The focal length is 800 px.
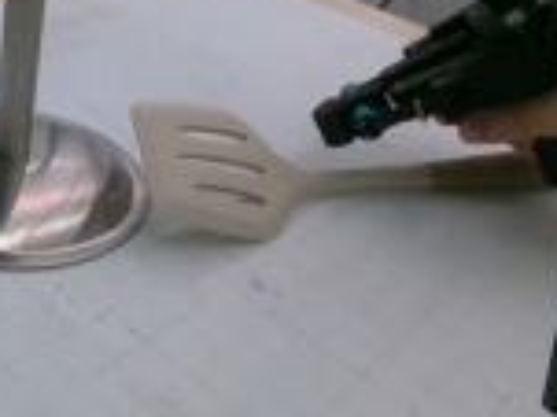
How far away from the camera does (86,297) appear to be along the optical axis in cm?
35.0

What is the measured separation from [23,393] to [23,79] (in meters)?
0.155

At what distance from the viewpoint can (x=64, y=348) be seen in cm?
32.0

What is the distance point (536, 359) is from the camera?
15.83 inches

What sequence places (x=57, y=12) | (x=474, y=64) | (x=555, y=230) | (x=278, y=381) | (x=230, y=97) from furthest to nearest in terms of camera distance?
(x=57, y=12)
(x=230, y=97)
(x=555, y=230)
(x=474, y=64)
(x=278, y=381)

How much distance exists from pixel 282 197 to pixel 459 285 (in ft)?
0.322

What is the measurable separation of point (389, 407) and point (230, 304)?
0.080 meters

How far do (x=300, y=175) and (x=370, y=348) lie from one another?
0.441ft

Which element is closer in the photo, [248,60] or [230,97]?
[230,97]

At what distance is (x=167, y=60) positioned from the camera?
58.2 cm

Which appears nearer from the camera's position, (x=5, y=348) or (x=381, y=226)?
(x=5, y=348)

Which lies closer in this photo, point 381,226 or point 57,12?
point 381,226

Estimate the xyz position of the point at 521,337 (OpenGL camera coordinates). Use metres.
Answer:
(0.110, -0.061, -0.413)

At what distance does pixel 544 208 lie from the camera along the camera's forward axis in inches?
20.85

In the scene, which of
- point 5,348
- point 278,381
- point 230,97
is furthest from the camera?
point 230,97

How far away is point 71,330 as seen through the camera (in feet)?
1.084

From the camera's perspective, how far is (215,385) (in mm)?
328

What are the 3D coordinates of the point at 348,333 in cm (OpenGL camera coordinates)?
(2.9, -5.6, -37.9)

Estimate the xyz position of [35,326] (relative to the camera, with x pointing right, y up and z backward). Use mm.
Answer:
(-102, -50, -325)

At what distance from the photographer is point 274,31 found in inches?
26.62

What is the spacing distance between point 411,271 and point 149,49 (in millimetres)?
269

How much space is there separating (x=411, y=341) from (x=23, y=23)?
229 mm

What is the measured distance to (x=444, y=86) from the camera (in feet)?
1.453
